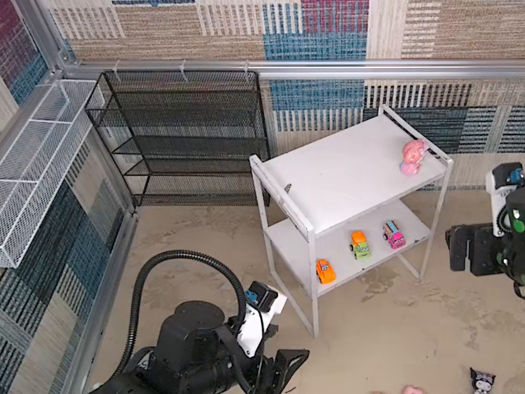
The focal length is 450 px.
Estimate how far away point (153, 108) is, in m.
1.054
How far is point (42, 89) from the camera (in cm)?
89.8
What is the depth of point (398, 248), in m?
0.909
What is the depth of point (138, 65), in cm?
95.4
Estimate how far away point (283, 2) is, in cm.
87.1
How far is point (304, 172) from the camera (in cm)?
80.3
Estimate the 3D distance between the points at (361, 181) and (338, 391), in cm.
41.7
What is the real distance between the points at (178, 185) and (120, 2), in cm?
48.0
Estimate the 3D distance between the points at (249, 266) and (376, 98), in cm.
49.8
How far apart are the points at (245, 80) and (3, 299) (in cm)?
61.0
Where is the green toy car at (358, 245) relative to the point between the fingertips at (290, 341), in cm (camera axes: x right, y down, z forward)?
11.6, -14.4, 19.1
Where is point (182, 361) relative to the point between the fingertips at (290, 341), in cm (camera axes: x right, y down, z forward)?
-10.1, -2.3, -19.6
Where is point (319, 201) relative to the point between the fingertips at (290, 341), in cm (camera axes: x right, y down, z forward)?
4.2, -21.9, 6.2
